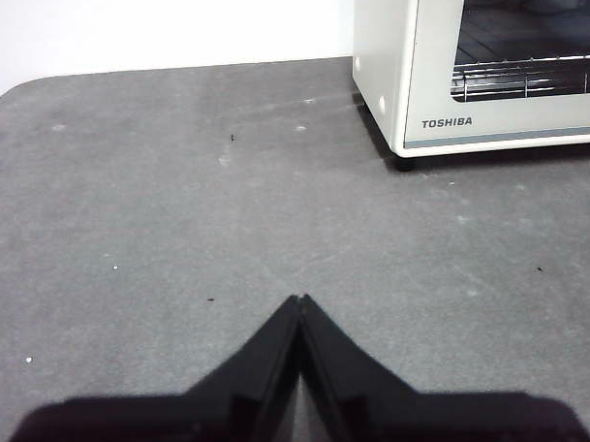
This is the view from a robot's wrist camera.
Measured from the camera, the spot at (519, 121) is 0.359 metres away.
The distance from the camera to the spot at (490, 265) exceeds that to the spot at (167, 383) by 0.058 metres.
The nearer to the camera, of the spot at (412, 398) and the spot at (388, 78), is the spot at (412, 398).
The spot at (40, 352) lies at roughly 0.259 metres from the camera.
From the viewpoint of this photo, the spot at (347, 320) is 0.264 metres away.
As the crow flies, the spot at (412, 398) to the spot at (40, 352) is 0.266 metres.
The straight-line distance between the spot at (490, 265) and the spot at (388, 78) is 0.173 metres.
